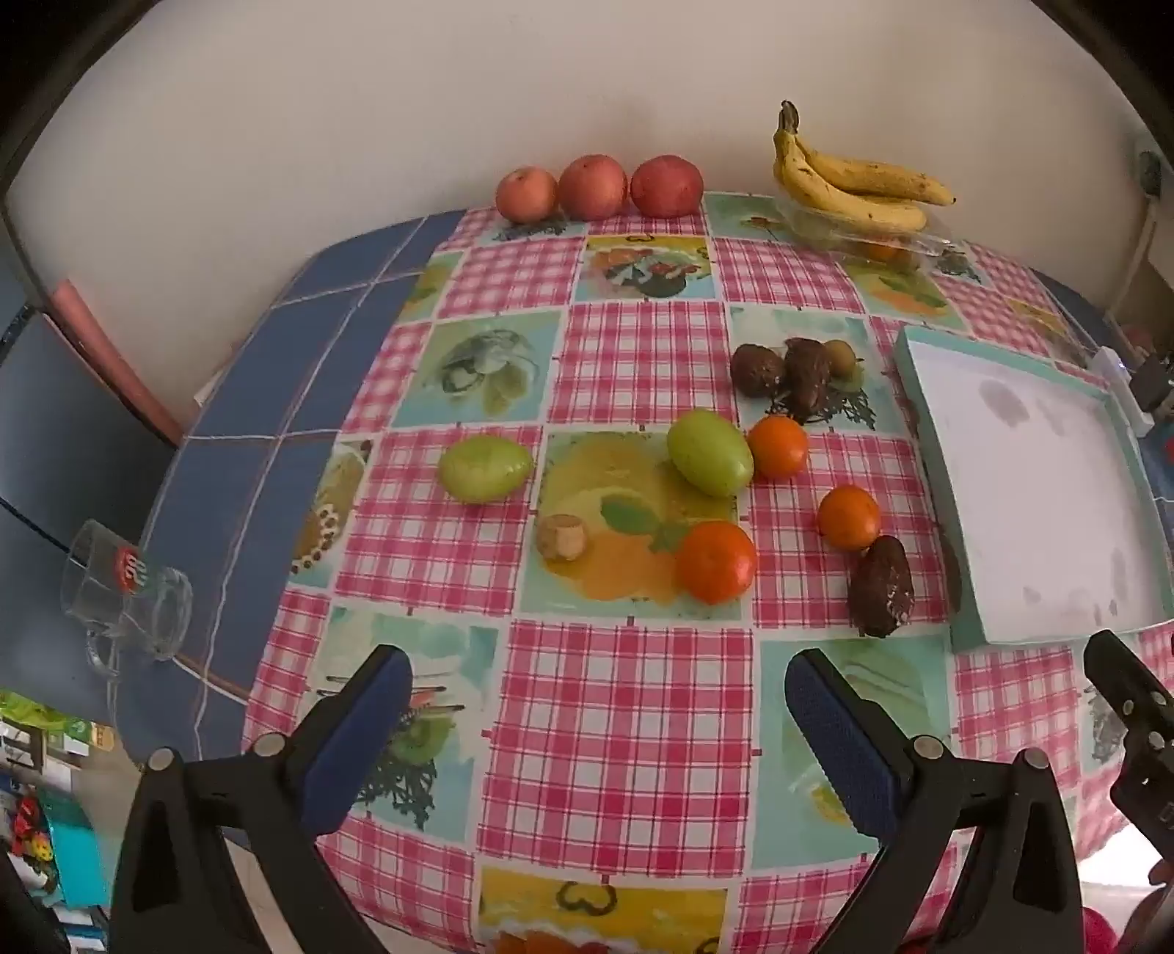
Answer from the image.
**Between the small brown nut-like fruit at (560, 538) and the orange at (715, 555), which one is actually smaller?**
The small brown nut-like fruit.

**Imagine someone sliding the small brown nut-like fruit at (560, 538) over to the dark wrinkled fruit at (882, 581). Right or left, in the image?**
Right.

**Does the width of the green fruit at (706, 448) exceed 2.8 centimetres?**
Yes.

